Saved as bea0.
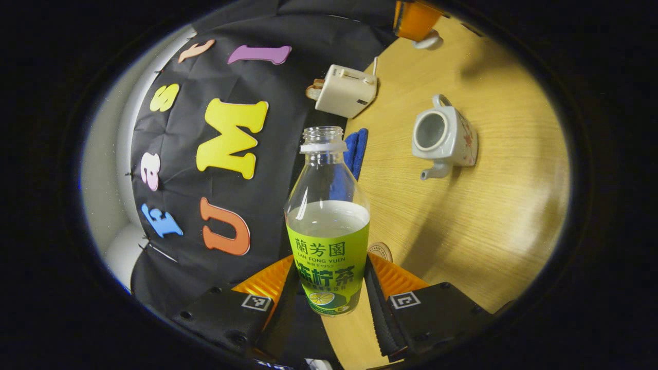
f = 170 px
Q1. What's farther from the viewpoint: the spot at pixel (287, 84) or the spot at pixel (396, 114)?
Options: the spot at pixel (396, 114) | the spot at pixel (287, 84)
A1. the spot at pixel (287, 84)

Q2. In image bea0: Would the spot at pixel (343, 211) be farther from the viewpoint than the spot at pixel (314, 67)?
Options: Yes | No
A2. No

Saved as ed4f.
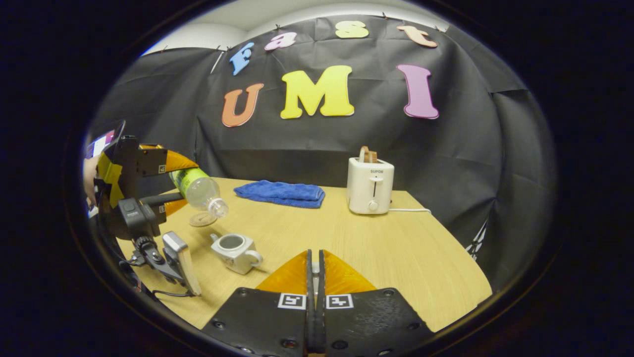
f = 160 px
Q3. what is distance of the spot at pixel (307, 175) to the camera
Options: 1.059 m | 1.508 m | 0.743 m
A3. 0.743 m

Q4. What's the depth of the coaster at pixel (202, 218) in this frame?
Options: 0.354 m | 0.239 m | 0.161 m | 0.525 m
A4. 0.354 m

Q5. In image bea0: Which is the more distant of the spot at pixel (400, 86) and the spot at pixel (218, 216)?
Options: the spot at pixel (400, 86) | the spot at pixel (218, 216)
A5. the spot at pixel (218, 216)

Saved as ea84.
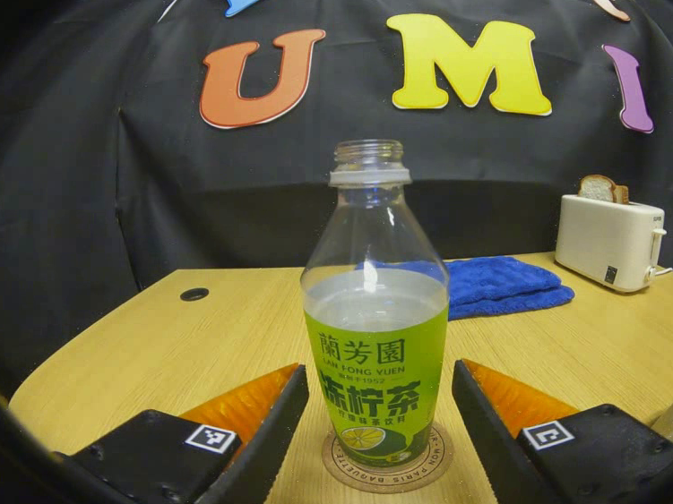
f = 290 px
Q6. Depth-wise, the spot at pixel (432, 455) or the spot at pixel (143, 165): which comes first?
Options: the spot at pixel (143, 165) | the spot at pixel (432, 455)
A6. the spot at pixel (432, 455)

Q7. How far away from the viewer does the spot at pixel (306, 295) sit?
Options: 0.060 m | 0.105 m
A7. 0.105 m

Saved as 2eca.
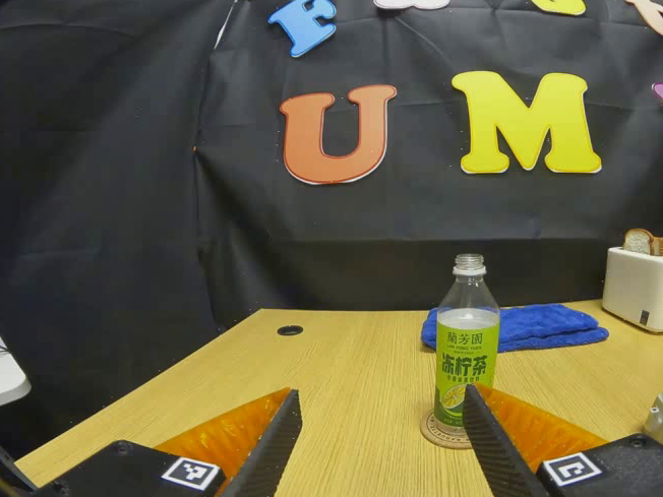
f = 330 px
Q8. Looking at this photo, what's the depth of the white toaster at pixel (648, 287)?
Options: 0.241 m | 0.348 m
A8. 0.348 m

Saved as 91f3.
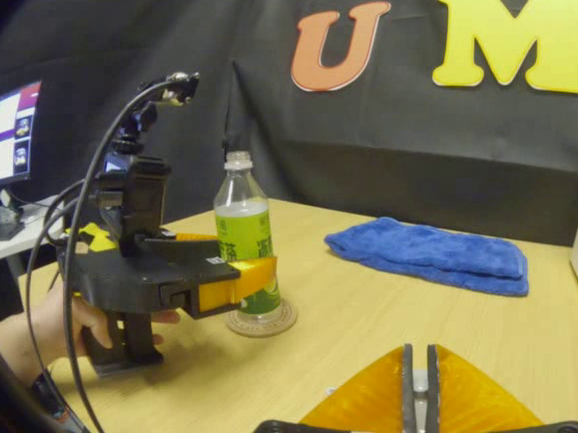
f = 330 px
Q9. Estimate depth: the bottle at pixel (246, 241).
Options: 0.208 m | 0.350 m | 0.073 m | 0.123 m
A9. 0.350 m

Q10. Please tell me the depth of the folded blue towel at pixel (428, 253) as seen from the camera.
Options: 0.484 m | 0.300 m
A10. 0.484 m

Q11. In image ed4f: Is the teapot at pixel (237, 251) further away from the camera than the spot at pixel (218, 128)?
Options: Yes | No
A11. No

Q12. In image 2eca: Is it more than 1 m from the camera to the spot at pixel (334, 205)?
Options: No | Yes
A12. No

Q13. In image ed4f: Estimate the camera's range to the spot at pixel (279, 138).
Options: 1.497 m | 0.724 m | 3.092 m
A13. 0.724 m

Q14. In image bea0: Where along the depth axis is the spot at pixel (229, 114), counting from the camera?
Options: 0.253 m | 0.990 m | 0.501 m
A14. 0.501 m

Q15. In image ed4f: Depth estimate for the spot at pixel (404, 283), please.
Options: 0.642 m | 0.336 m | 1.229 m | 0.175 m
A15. 0.175 m

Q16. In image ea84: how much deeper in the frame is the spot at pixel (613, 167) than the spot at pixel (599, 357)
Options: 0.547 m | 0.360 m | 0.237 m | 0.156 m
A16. 0.237 m

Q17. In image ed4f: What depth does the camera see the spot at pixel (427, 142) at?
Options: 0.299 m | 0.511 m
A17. 0.511 m

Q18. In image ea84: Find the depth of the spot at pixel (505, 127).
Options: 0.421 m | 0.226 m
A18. 0.421 m

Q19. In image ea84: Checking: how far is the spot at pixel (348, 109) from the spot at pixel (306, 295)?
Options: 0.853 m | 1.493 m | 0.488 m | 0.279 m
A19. 0.488 m

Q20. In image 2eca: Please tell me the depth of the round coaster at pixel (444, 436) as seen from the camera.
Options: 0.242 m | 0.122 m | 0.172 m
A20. 0.242 m

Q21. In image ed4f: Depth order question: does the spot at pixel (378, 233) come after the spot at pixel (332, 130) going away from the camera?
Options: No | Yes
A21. No

